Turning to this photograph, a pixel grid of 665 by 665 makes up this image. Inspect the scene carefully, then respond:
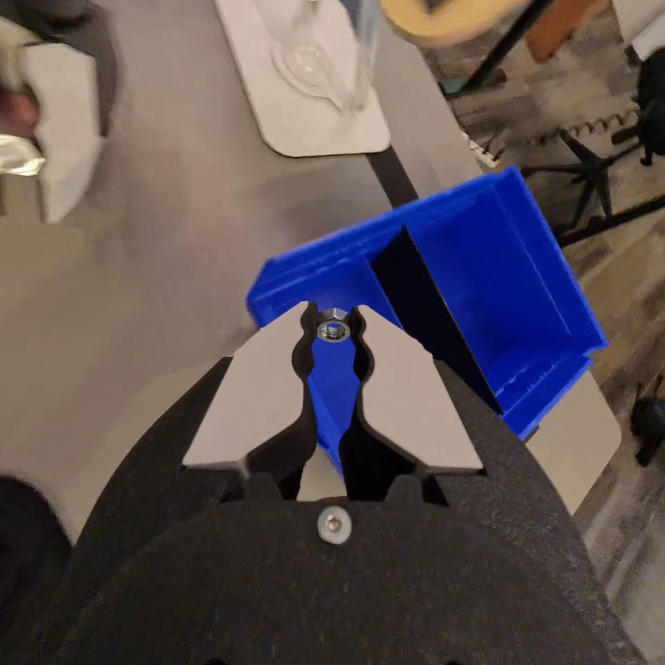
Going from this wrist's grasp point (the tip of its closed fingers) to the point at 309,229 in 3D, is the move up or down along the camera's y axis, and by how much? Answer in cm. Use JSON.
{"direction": "up", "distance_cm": 10.3}

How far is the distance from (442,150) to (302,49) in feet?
0.715

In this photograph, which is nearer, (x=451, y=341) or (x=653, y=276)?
(x=451, y=341)

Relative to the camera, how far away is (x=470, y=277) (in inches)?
14.68

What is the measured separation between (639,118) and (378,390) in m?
2.123

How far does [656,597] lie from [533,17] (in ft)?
9.609

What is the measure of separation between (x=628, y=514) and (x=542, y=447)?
6.202 feet

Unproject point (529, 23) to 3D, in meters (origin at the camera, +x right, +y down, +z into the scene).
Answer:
(0.914, -1.434, 1.296)

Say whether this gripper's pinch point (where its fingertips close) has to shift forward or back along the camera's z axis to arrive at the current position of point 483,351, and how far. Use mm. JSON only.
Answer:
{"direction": "forward", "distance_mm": 220}

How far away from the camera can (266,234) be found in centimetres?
29.0

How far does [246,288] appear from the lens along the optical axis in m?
0.274

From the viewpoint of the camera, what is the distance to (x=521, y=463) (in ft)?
0.208

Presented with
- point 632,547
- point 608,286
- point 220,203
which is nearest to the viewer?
point 220,203

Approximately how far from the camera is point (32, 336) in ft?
0.699

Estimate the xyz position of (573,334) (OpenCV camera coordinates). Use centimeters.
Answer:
(26.3, 0.2, 30.4)

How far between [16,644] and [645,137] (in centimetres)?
227.6

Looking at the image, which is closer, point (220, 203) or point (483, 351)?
point (220, 203)

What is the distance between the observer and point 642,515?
1.521 meters

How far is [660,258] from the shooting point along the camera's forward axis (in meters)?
2.044

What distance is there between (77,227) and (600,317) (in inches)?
91.81

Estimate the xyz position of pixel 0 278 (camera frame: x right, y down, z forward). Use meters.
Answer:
(-0.252, -0.041, 0.212)

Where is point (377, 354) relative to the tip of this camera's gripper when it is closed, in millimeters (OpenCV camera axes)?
(14, 18, -48)

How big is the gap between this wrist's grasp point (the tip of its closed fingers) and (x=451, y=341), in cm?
17.0

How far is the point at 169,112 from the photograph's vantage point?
0.276 m

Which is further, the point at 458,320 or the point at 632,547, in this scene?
the point at 632,547

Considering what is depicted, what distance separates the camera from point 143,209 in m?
0.254

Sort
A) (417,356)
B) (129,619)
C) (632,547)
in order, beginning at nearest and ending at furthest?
(129,619) → (417,356) → (632,547)
